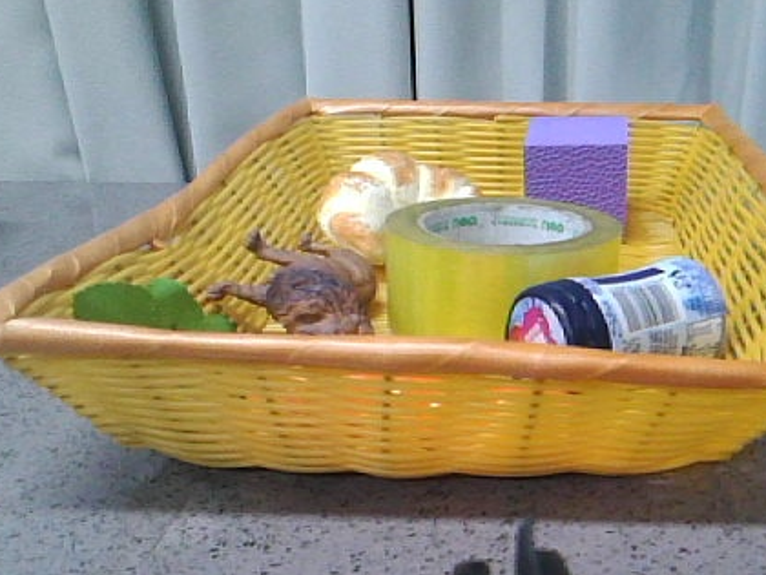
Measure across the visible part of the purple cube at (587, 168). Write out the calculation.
Actual span ≈ 5.8 cm
Opposite edges: (526, 166), (628, 170)
Apparent span = √((628 − 526)² + (170 − 166)²) = 102 px
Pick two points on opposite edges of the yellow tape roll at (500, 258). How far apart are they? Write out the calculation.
Actual span ≈ 10.2 cm
Opposite edges: (385, 269), (615, 269)
Apparent span = 615 − 385 = 230 px
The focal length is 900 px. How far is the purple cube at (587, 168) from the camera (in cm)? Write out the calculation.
Depth = focal length × actual span / apparent span = 900 × 5.8 / 102 = 51.2 cm
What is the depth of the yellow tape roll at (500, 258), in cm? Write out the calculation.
Depth = focal length × actual span / apparent span = 900 × 10.2 / 230 = 39.9 cm
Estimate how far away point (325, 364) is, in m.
0.260
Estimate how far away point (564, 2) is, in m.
0.697
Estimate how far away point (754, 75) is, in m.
0.698
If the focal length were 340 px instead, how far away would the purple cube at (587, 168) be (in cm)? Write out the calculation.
Depth = focal length × actual span / apparent span = 340 × 5.8 / 102 = 19.3 cm
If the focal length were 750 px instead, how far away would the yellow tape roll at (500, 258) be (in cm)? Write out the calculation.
Depth = focal length × actual span / apparent span = 750 × 10.2 / 230 = 33.3 cm
